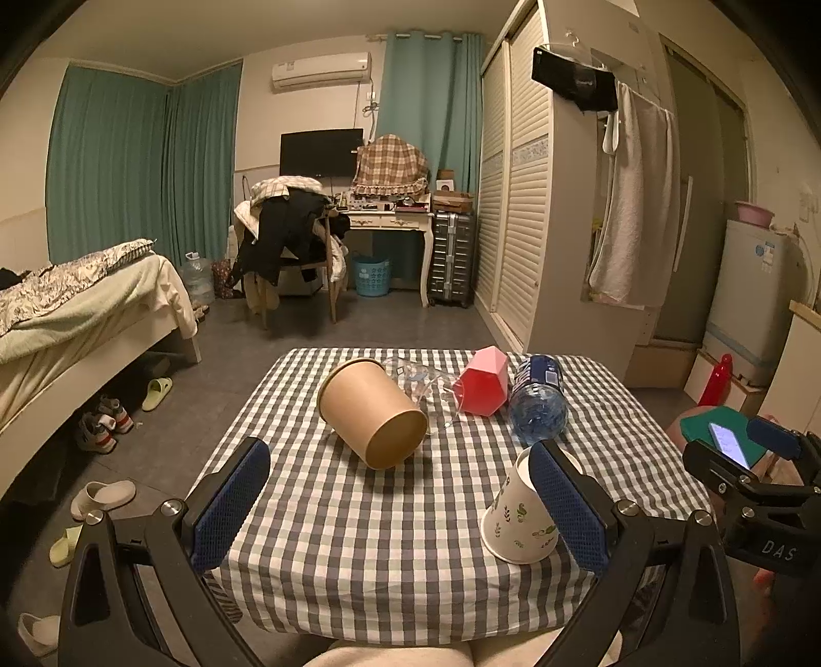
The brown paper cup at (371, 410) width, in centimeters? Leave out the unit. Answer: 7.6
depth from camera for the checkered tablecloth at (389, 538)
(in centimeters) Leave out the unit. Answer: 22.9
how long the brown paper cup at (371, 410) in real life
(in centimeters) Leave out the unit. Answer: 11.7
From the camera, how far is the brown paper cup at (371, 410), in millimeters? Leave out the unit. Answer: 280
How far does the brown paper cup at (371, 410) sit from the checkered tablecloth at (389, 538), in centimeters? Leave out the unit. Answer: 11.5
